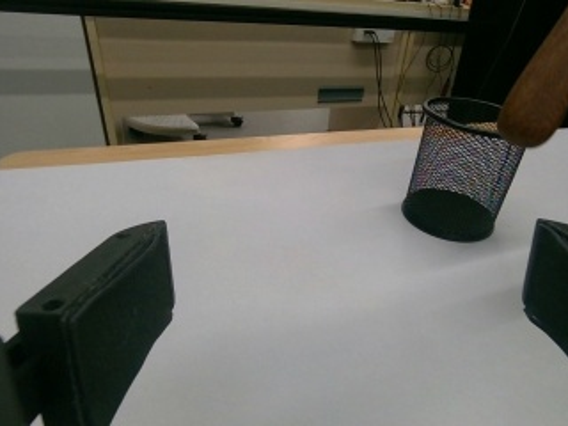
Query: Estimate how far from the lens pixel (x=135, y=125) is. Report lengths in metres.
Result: 1.906 metres.
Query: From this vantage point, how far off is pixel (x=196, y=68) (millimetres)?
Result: 1364 millimetres.
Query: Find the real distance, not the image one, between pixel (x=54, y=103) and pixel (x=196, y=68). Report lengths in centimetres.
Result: 46.1 centimetres.
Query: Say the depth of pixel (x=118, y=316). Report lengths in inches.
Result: 2.8 inches.
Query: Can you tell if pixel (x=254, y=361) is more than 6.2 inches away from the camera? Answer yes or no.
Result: Yes.
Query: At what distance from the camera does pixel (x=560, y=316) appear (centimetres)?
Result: 7.9 centimetres.
